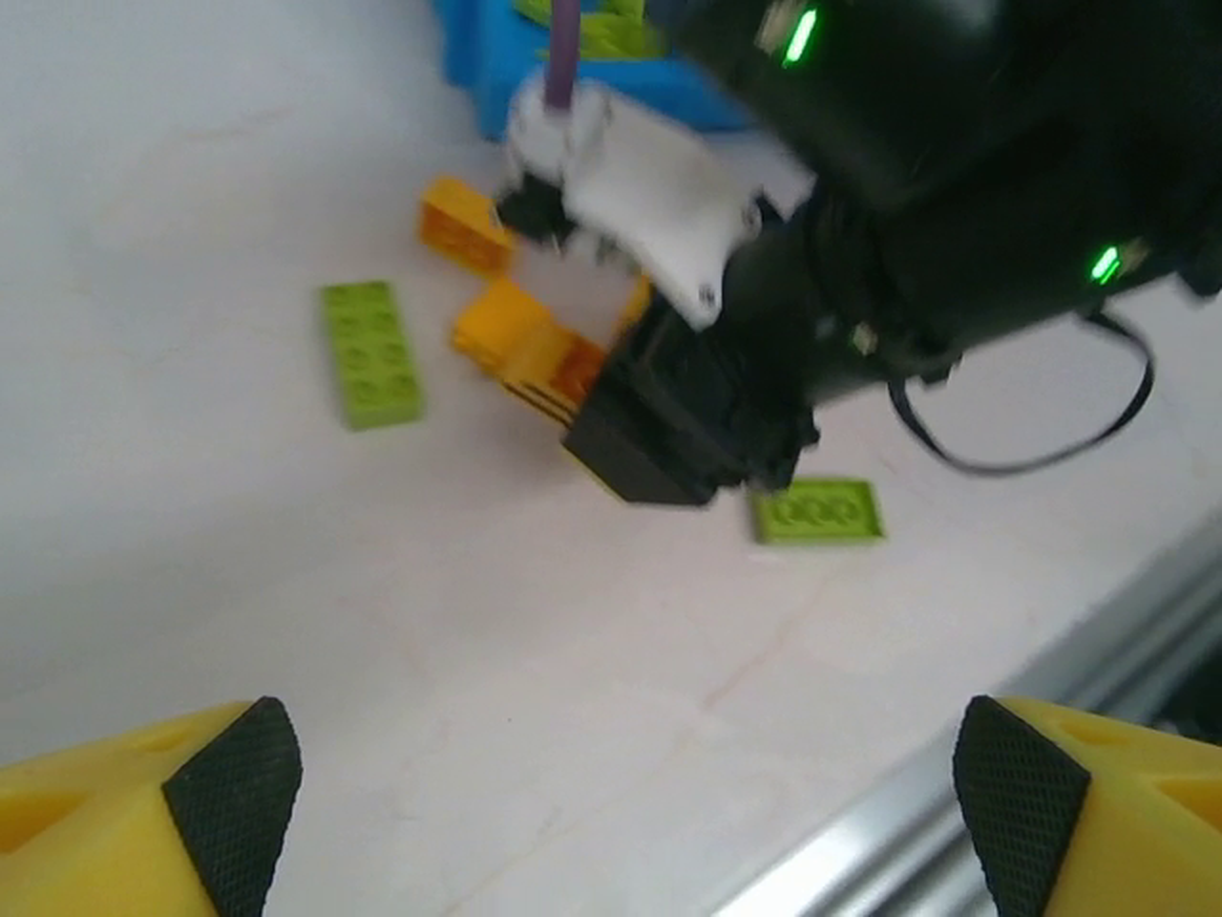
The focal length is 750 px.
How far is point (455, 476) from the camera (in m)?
0.325
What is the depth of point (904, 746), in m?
0.335
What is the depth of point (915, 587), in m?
0.371
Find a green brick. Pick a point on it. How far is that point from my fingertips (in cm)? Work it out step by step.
Where the fingertips would meet: at (624, 737), depth ≈ 9.4 cm
Green brick: at (371, 352), depth ≈ 31.6 cm
Forward = object depth - fingertip depth = 31.6 - 9.4 = 22.2 cm
Right of the fingertips ≈ -10.3 cm
Down from the fingertips ≈ -7.9 cm
Distance = sqrt(forward^2 + right^2 + down^2) = sqrt(22.2^2 + (-10.3)^2 + (-7.9)^2) = 25.7 cm
